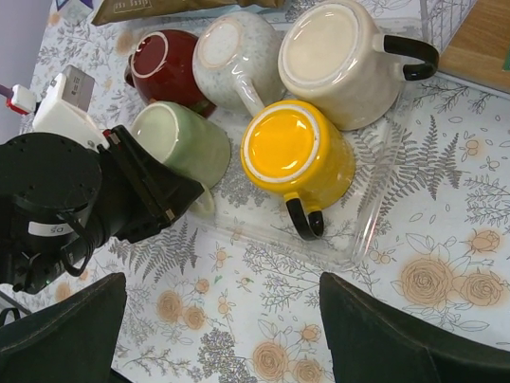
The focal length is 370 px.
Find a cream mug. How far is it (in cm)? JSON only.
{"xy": [339, 63], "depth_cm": 29.2}
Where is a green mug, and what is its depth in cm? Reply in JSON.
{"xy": [179, 137], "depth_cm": 37.4}
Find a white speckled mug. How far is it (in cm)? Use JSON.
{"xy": [236, 75], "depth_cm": 35.6}
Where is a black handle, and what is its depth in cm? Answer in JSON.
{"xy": [417, 49], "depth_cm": 28.6}
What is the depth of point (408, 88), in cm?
34.9
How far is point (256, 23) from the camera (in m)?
0.35
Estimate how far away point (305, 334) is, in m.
0.37
